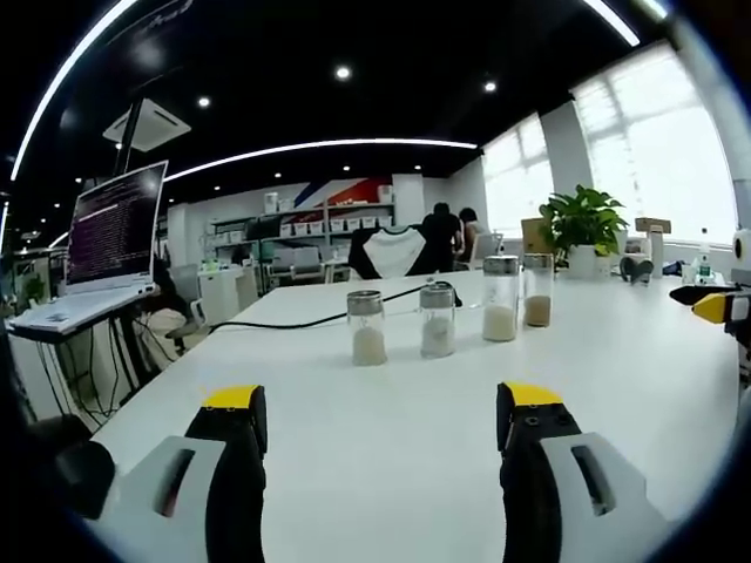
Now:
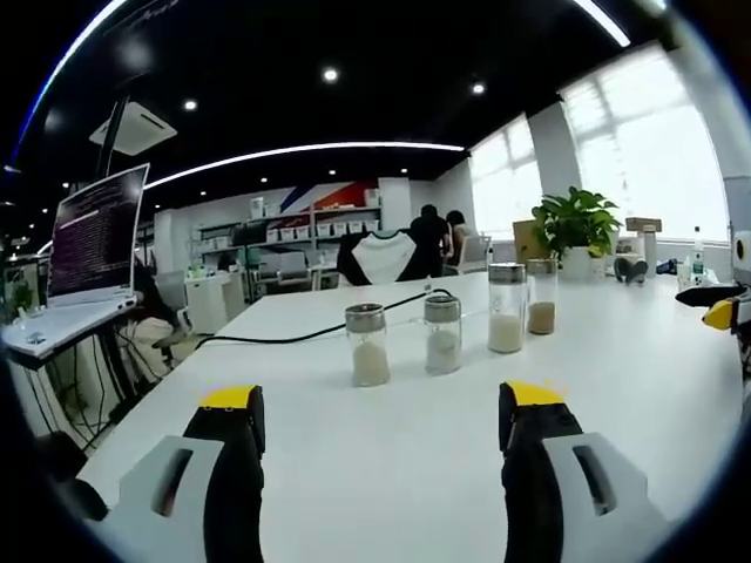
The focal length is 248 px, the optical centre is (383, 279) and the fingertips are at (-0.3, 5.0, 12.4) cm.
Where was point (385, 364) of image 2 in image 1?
[382, 346]
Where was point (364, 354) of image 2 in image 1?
[363, 337]
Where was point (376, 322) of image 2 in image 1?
[375, 306]
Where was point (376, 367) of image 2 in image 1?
[374, 349]
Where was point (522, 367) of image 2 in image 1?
[517, 357]
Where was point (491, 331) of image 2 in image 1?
[485, 321]
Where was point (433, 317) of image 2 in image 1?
[428, 303]
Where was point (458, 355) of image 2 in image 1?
[451, 341]
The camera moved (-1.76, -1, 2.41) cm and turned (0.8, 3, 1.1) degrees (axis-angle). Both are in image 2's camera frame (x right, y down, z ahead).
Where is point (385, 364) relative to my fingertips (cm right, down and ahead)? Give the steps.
In image 1: (382, 346)
Lens distortion: small
Corrected for the turn = (382, 346) rotated by (-0.8, -3, -1.1) degrees = (370, 350)
Parallax in x = 370 - 385 = -15 px
Pixels from centre = 370 - 383 = -13 px
Depth = (focal length × move right - pixels from centre × move ahead) / parallax = (248 × (-1.76) - (-13) × 2.41) / (-15) = (-436.48 - (-31.33)) / (-15) = -405.15 / (-15) = 27.0 cm
Right of the camera ≈ 0.2 cm
Down from the camera ≈ 9.7 cm
Offset = (right, down, depth) - fingertips = (0.2, 9.7, 27.0) - (-0.3, 5.0, 12.4) = (0.5, 4.7, 14.6) cm
Between the fingers? no
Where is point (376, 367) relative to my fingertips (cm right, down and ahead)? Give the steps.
In image 1: (374, 349)
Lens distortion: small
Corrected for the turn = (374, 349) rotated by (-0.8, -3, -1.1) degrees = (362, 353)
Parallax in x = 362 - 376 = -14 px
Pixels from centre = 362 - 383 = -21 px
Depth = (focal length × move right - pixels from centre × move ahead) / parallax = (248 × (-1.76) - (-21) × 2.41) / (-14) = (-436.48 - (-50.61)) / (-14) = -385.87 / (-14) = 27.6 cm
Right of the camera ≈ -0.9 cm
Down from the camera ≈ 10.3 cm
Offset = (right, down, depth) - fingertips = (-0.9, 10.3, 27.6) - (-0.3, 5.0, 12.4) = (-0.6, 5.3, 15.2) cm
Between the fingers? no
